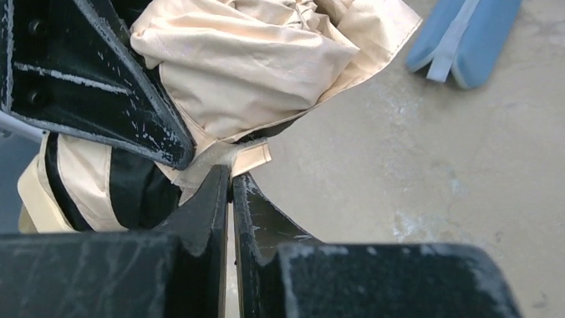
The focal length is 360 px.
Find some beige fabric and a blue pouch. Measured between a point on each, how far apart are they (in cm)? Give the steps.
Beige fabric: at (257, 43), depth ~ 11.6 cm
Blue pouch: at (467, 27), depth ~ 45.7 cm
Offset across the image ~ 30.7 cm
Depth offset = 45.7 - 11.6 = 34.1 cm
Total distance = sqrt(offset across the image**2 + depth offset**2) = sqrt(30.7**2 + 34.1**2) = 45.9 cm
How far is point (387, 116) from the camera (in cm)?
51.5
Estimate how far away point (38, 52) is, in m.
0.150
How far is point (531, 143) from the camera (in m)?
0.440
